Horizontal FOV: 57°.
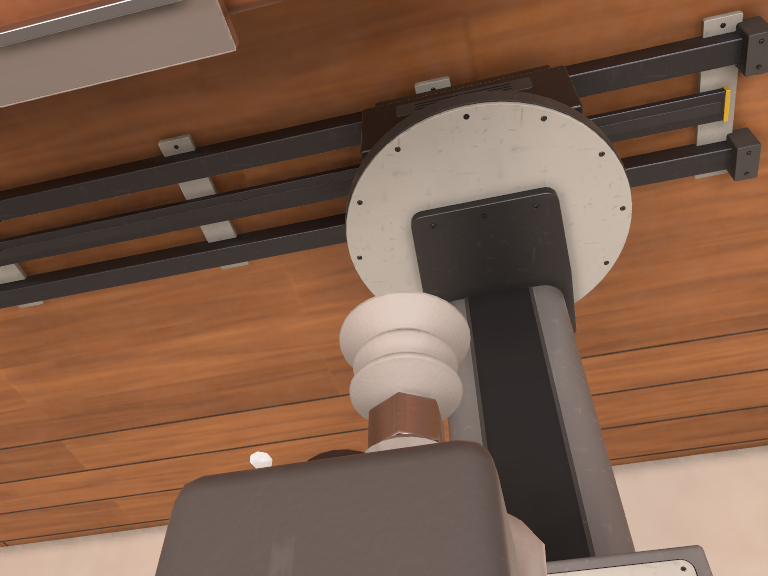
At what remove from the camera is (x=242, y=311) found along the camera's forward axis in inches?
60.51

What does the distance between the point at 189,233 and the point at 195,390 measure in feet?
1.569

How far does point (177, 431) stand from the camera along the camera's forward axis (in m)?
1.816

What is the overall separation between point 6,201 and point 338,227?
2.001 feet

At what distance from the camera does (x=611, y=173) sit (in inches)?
39.92

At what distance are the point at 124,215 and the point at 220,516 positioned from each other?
4.498 ft

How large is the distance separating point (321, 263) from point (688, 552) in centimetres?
104.6

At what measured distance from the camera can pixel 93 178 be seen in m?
1.274

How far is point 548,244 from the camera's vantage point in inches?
42.47

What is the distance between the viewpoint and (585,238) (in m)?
1.091

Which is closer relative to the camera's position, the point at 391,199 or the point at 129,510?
the point at 391,199

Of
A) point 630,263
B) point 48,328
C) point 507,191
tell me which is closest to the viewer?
point 507,191

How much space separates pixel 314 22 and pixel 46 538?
1.831 meters

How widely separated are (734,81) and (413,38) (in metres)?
0.538

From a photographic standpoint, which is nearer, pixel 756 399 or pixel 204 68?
pixel 204 68

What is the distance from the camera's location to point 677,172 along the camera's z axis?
1257 mm

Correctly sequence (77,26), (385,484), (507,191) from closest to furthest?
(385,484) → (77,26) → (507,191)

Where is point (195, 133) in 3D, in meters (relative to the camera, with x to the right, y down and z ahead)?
(-0.333, -0.273, 1.252)

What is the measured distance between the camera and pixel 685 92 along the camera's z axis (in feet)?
3.935

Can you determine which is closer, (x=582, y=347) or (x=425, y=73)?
(x=425, y=73)

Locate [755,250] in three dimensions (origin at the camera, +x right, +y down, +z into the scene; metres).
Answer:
(0.747, -0.075, 1.424)

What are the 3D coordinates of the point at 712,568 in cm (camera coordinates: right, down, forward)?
(76.9, 65.6, 165.7)

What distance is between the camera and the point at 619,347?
5.279 feet
